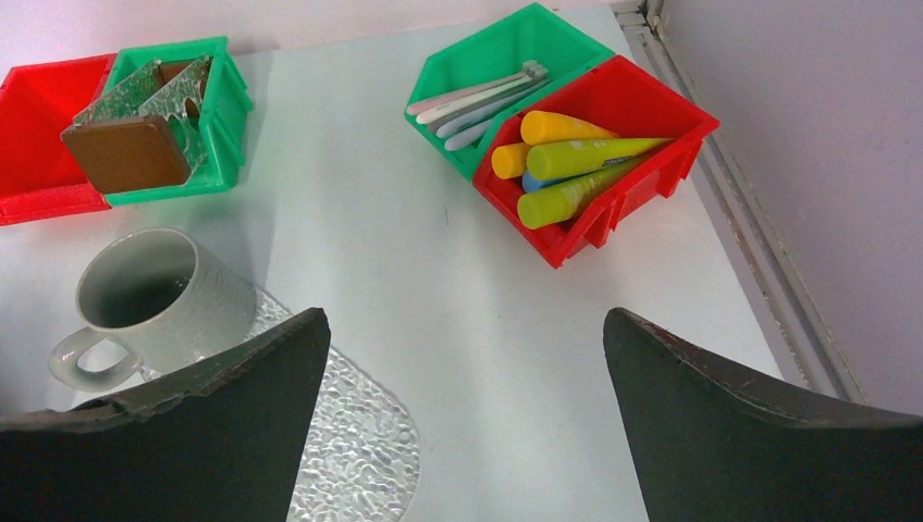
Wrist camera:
my fingertips and the pale mug at (155, 272), less than 0.2 m apart? Answer yes or no. Answer: no
